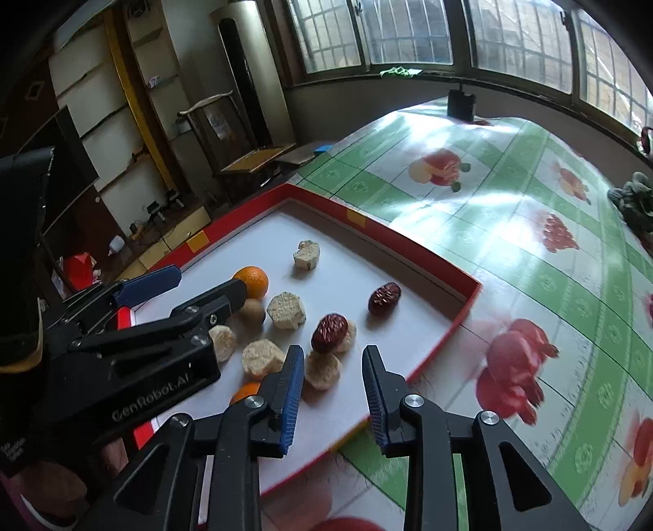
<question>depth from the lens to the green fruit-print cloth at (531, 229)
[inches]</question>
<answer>8.7</answer>
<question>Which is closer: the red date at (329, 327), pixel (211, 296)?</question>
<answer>pixel (211, 296)</answer>
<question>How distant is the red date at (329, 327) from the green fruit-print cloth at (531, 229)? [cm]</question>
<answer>26.6</answer>
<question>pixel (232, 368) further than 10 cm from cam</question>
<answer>Yes</answer>
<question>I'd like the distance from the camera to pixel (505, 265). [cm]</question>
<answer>20.1</answer>
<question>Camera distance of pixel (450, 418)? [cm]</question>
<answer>6.6</answer>
